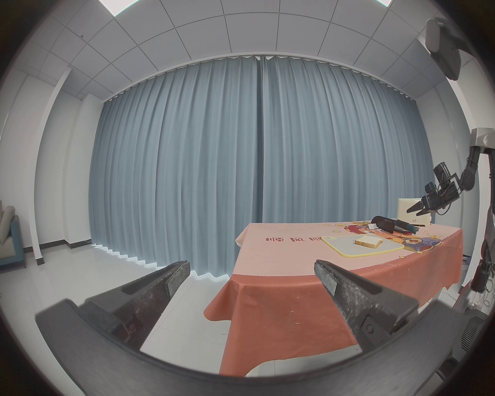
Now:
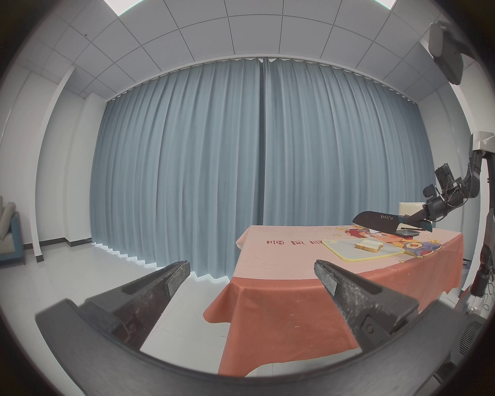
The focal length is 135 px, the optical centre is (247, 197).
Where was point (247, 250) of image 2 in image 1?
[247, 247]
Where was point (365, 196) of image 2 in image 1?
[364, 192]
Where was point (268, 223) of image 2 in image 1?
[268, 221]
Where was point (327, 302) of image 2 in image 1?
[327, 299]
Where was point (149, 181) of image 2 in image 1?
[147, 181]
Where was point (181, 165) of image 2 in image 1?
[179, 165]
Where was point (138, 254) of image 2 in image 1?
[138, 254]
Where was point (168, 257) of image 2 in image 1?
[168, 256]
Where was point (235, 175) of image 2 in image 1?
[234, 173]
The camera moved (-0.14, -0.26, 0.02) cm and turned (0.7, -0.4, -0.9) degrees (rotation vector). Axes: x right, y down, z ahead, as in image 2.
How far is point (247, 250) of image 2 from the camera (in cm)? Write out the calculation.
Match in image 1: (247, 247)
Lens distortion: small
Without the rotation = (247, 247) rotated by (-0.7, 0.4, 0.9) degrees = (247, 249)
Parallax in y = 249 − 250 = -1 px, too small to triangulate
Depth ≈ 39.7 cm
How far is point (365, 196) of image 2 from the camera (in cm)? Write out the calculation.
Match in image 1: (364, 192)
Lens distortion: too large to triangulate
Depth ≈ 121.7 cm
